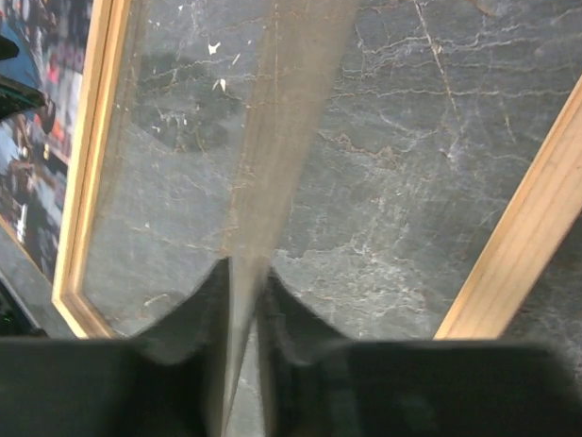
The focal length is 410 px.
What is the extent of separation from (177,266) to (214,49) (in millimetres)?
151

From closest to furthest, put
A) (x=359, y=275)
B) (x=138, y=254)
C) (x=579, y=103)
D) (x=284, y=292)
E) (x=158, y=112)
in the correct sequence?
(x=284, y=292) → (x=579, y=103) → (x=359, y=275) → (x=158, y=112) → (x=138, y=254)

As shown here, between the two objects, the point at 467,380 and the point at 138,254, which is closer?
the point at 467,380

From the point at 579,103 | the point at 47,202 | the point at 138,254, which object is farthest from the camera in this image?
the point at 47,202

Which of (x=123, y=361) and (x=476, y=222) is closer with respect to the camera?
(x=123, y=361)

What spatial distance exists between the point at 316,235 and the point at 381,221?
0.122ft

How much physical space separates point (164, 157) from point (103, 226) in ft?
0.362

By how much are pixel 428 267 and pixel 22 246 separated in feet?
1.568

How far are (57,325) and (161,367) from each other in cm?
48.1

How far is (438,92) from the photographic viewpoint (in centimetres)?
17.8

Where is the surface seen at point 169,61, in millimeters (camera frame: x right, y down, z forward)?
(-86, -111, 281)

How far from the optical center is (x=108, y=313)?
0.359 meters

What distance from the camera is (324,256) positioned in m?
0.217

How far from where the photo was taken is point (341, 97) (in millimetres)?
204

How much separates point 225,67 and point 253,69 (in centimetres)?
2.3

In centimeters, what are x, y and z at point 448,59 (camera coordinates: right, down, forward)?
(6.4, -6.5, 17.5)

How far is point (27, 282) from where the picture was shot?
0.477 metres

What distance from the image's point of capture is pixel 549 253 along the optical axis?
0.510ft

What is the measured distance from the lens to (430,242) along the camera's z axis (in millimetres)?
185

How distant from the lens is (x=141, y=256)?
32.0 centimetres

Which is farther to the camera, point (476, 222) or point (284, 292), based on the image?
point (476, 222)

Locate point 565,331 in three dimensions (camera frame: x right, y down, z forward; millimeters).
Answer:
(99, 41, 159)

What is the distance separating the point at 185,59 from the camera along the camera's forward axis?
27.1 cm
